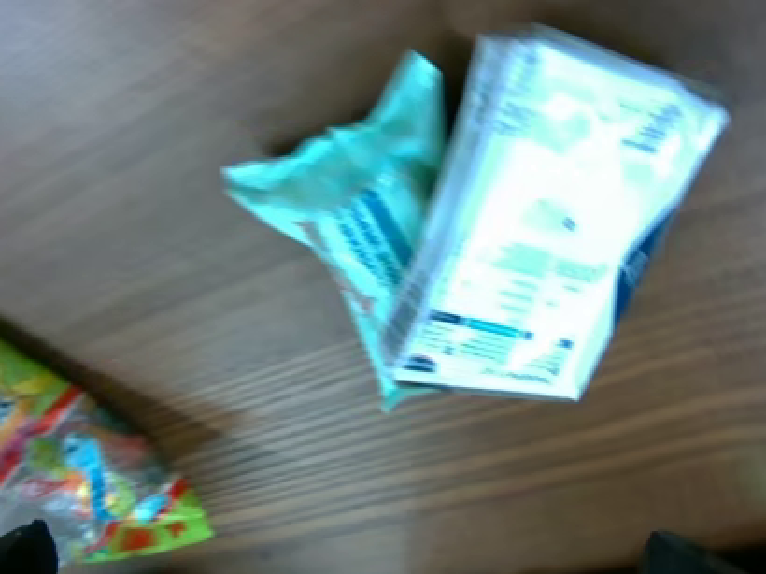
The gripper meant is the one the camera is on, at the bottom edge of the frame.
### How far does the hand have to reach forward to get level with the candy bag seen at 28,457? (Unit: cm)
The candy bag seen at 28,457 lies ahead of the gripper tips, along the gripper axis, by 17.3 centimetres.

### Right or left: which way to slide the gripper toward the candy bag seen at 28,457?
To center on the candy bag seen at 28,457, the arm must translate left.

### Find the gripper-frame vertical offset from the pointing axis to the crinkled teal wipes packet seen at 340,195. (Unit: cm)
The gripper's vertical error to the crinkled teal wipes packet seen at 340,195, expressed in its own frame, is 3.0 centimetres up.

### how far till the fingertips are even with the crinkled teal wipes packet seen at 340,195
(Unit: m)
The along-axis distance from the fingertips to the crinkled teal wipes packet seen at 340,195 works out to 0.130 metres.

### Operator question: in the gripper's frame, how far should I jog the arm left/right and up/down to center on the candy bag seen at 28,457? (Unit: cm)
To line the gripper up with the candy bag seen at 28,457 in its own frame, it should move 15.7 centimetres left and 10.7 centimetres down.

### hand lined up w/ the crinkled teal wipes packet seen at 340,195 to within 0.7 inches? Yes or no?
no

